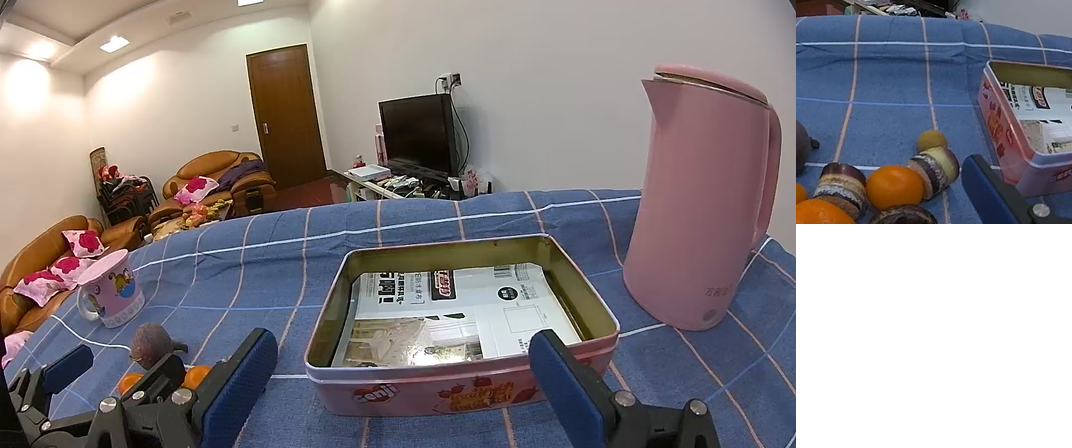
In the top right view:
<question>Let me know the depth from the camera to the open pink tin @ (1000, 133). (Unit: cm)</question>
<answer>The distance between the lens and the open pink tin @ (1000, 133) is 23.3 cm.</answer>
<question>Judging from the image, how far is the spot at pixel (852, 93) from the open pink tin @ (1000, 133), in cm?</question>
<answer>The Euclidean distance from the spot at pixel (852, 93) to the open pink tin @ (1000, 133) measures 16.9 cm.</answer>
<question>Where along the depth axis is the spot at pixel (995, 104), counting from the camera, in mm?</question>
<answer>The estimated depth of the spot at pixel (995, 104) from the camera is 249 mm.</answer>
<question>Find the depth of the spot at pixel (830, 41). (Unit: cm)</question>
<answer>The spot at pixel (830, 41) lies at roughly 30.1 cm from the camera.</answer>
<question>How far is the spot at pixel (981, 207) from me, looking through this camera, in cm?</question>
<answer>The spot at pixel (981, 207) sits 9.7 cm from the camera.</answer>
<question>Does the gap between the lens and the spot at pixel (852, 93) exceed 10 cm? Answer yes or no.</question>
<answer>yes</answer>
